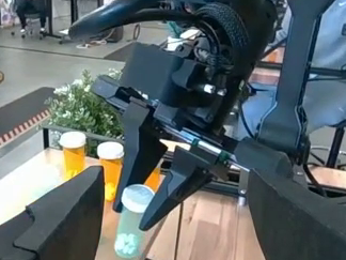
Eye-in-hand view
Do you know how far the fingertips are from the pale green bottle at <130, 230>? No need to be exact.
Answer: Around 19 cm.
